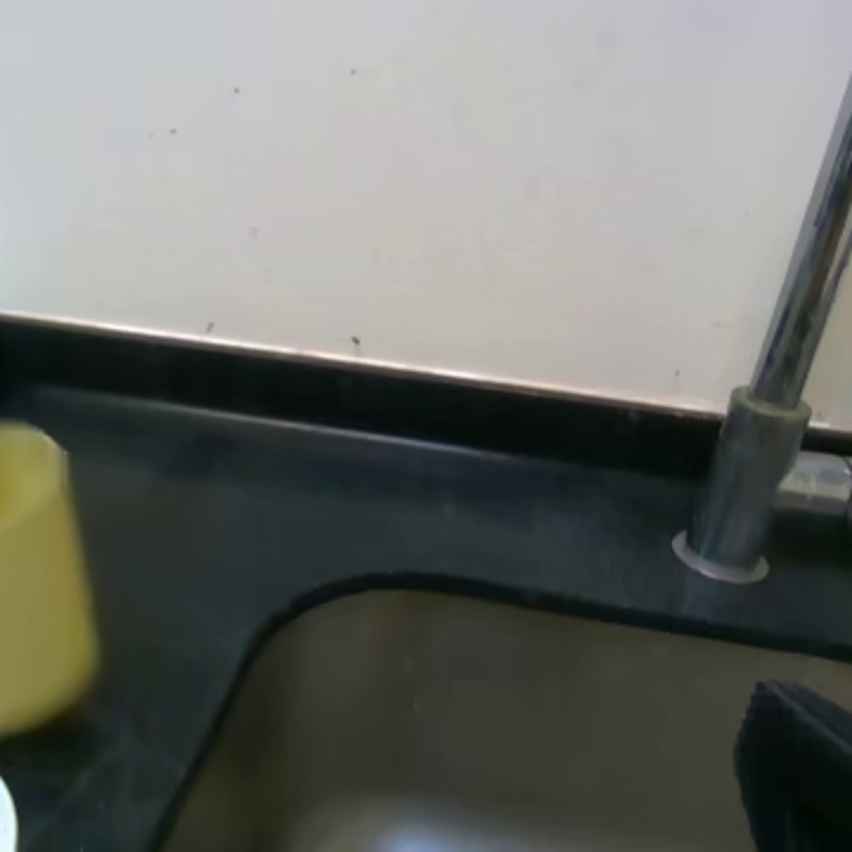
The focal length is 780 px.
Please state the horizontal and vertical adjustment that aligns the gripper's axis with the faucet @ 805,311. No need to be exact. Right: 20 cm, down: 4 cm.
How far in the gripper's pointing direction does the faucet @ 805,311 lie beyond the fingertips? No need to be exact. 28 cm.
